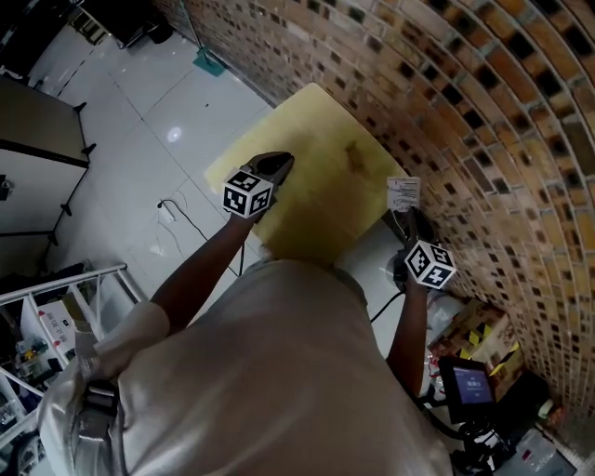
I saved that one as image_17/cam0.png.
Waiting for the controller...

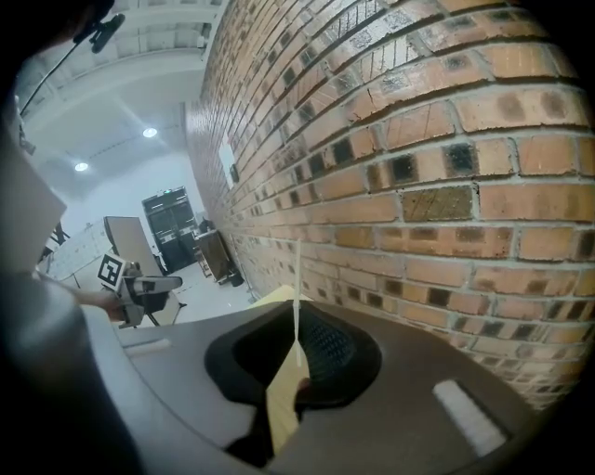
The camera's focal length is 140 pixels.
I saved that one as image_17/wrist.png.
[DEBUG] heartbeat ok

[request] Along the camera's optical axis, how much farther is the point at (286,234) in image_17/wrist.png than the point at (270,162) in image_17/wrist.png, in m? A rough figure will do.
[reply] around 0.11 m
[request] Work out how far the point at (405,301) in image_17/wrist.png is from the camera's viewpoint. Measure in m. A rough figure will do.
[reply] around 0.25 m
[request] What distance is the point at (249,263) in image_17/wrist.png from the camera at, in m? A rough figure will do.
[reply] around 1.39 m
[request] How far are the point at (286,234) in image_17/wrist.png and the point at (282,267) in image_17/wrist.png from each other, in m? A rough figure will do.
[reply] around 0.24 m
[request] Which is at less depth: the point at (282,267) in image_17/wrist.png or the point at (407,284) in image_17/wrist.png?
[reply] the point at (407,284) in image_17/wrist.png
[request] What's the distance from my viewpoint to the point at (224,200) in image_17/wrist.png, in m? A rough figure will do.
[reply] around 1.24 m
